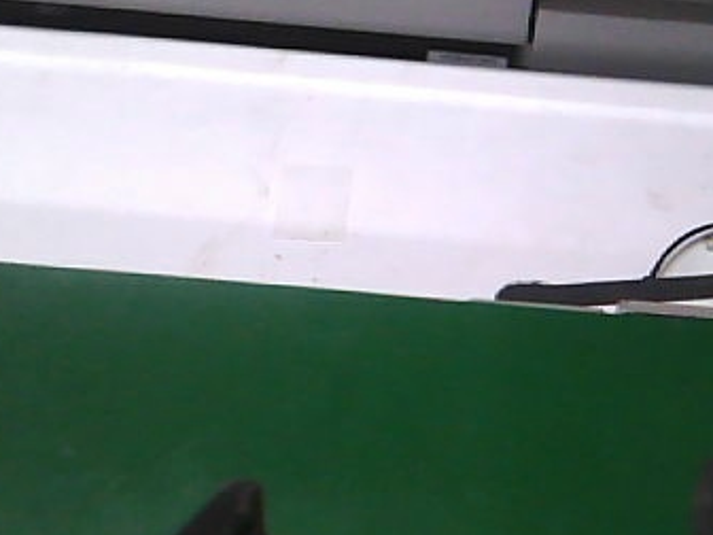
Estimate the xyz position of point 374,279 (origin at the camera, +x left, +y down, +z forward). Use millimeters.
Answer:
(-7, 5, 429)

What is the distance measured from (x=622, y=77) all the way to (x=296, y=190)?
169 mm

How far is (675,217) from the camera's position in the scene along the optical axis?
445mm

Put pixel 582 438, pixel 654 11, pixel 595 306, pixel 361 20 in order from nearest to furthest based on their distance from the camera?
pixel 582 438, pixel 595 306, pixel 654 11, pixel 361 20

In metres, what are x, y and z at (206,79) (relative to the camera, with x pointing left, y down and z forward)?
(0.070, -0.089, 0.504)

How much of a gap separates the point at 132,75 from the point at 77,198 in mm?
78

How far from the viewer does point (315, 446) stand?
0.319 meters

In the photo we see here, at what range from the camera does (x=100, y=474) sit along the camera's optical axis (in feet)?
1.042

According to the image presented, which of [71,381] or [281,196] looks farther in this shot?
[281,196]

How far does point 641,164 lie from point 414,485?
222 millimetres

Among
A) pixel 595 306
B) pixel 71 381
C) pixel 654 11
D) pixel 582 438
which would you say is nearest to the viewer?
pixel 582 438

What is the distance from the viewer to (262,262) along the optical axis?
17.17 inches

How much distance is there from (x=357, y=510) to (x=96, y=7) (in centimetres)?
31.2

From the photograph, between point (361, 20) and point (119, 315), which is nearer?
point (119, 315)

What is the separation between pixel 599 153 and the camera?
469 millimetres

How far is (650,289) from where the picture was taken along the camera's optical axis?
35.7 centimetres

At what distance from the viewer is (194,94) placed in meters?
0.498

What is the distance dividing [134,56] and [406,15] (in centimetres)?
13.1

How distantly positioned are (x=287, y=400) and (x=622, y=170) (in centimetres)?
21.3

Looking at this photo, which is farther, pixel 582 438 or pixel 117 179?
pixel 117 179

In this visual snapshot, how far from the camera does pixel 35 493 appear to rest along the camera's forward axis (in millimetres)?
316

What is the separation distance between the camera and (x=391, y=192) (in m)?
0.459

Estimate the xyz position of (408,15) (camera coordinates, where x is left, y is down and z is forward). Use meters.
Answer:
(-0.024, -0.117, 0.484)
